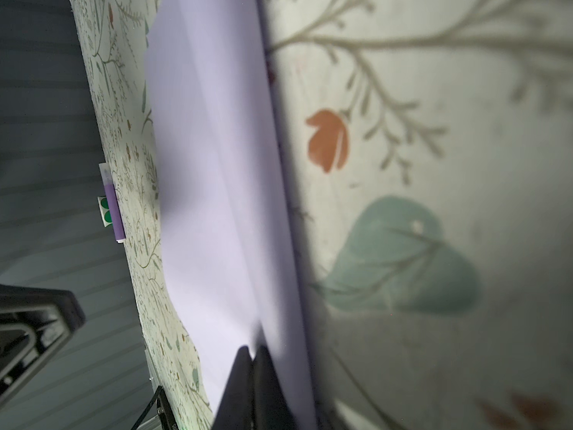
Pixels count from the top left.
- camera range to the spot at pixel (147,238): 24.7 cm
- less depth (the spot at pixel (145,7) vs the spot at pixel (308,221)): The spot at pixel (308,221)
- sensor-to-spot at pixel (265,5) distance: 6.0 cm
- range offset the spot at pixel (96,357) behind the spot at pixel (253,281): 47.7 cm
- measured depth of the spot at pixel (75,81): 45.0 cm
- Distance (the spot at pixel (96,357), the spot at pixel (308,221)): 73.2 cm
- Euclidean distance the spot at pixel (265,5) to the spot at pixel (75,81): 59.4 cm
